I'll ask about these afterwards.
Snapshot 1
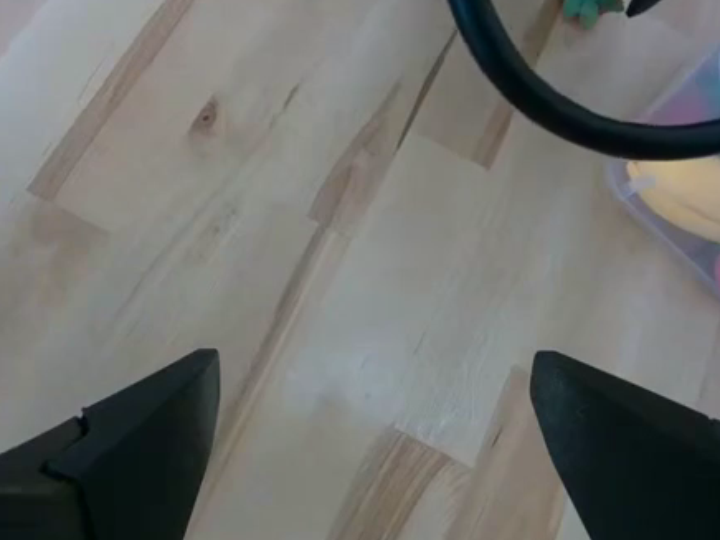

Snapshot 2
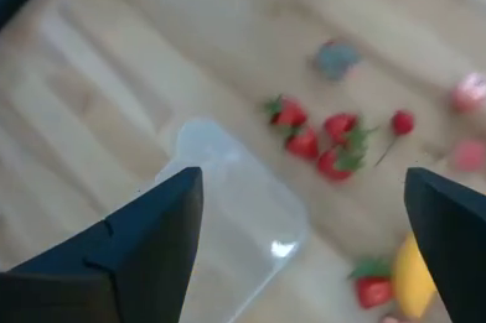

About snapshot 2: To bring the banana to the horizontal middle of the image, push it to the left.
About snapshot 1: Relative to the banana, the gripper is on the left.
